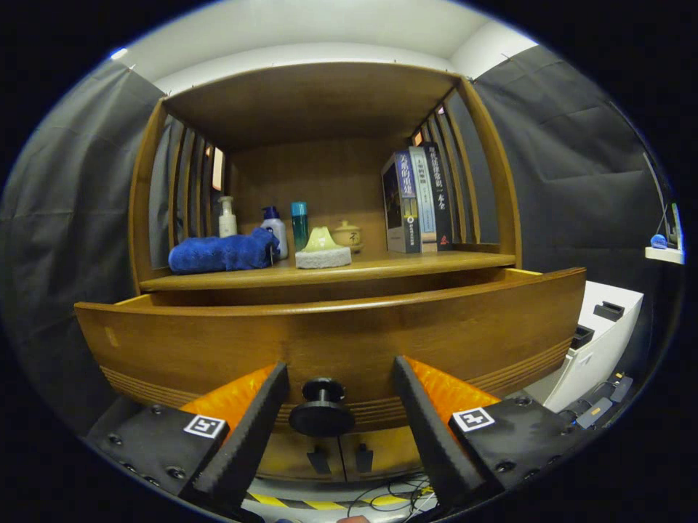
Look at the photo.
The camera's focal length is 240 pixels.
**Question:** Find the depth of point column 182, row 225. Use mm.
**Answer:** ~367 millimeters

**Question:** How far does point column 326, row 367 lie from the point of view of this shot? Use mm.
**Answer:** ~151 millimeters

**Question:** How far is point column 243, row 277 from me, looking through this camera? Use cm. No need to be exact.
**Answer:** ~26 centimeters

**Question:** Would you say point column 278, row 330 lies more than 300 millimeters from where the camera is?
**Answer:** no

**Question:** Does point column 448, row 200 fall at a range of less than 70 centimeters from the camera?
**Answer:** yes

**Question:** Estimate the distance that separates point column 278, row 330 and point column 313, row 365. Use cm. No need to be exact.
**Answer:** ~4 centimeters

